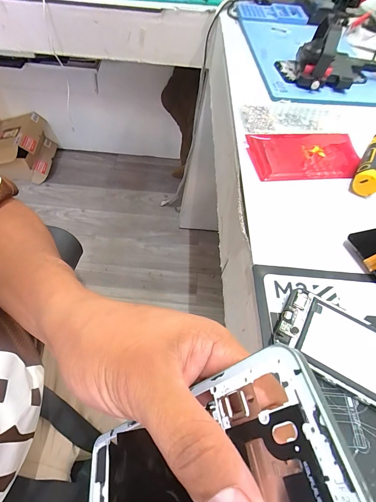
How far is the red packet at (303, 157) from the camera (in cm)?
39.0
